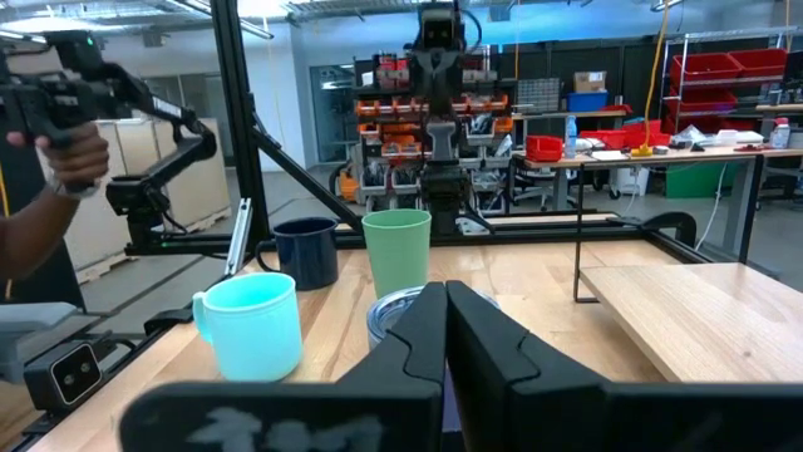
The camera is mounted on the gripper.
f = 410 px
Taking image rows numbered from the top, is the row of the green cup minus the row of the cyan mug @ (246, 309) negative or positive?
1. positive
2. negative
Answer: 2
In a vertically flipped version of this photo, is the cyan mug on the right or left?
1. left
2. right
Answer: 1
Putting the green cup and the cyan mug in a lunchbox without changing their sideways order in the image, on which side does the cyan mug end up: left or right?
1. right
2. left
Answer: 2
